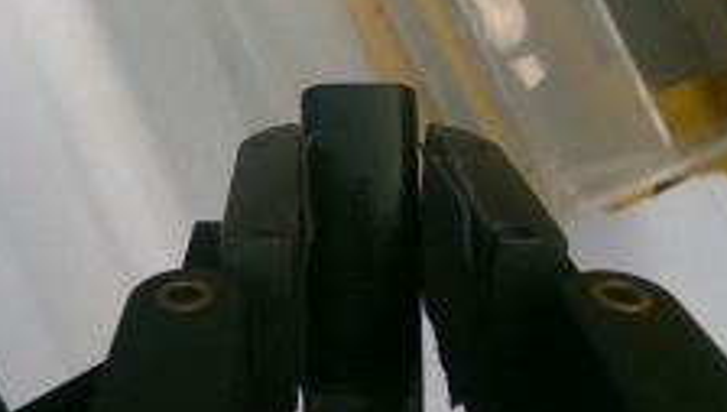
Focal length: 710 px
For my depth test, please say which of the small black block @ column 361, row 267 and the spot at pixel column 650, row 329 is the farther object.
the small black block @ column 361, row 267
For my depth test, please say which of the spot at pixel column 134, row 348 and the spot at pixel column 624, row 111 is the farther object.
the spot at pixel column 624, row 111
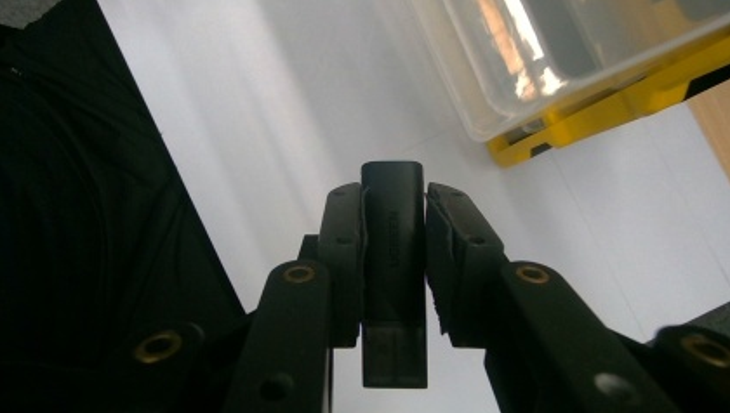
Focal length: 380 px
For my depth test, please say which of the spot at pixel column 637, row 288 and the small black block @ column 393, row 259 is the farther object.
the spot at pixel column 637, row 288
For my depth test, please say which of the spot at pixel column 424, row 165 and the spot at pixel column 497, row 323 is the farther object.
the spot at pixel column 424, row 165
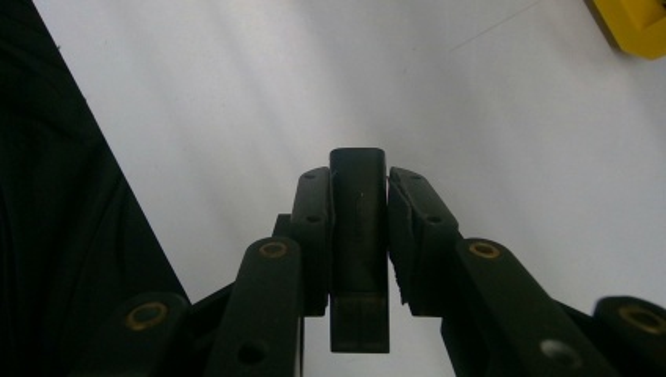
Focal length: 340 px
For my depth test, please say which of the spot at pixel column 314, row 129 and the small black oblong block @ column 358, row 259 is the farther object.
the spot at pixel column 314, row 129
For my depth test, please say which of the spot at pixel column 47, row 90 and the spot at pixel column 484, row 93 is the farther object.
the spot at pixel column 47, row 90
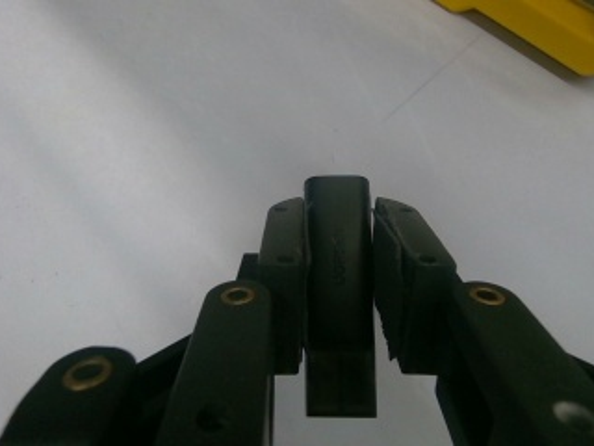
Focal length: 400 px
For my depth test, please say which of the small black block @ column 338, row 279 and the spot at pixel column 507, row 339 is the farther object.
the small black block @ column 338, row 279
For my depth test, please say which of the spot at pixel column 212, row 138 and the spot at pixel column 227, row 337 is the farther object.
the spot at pixel column 212, row 138
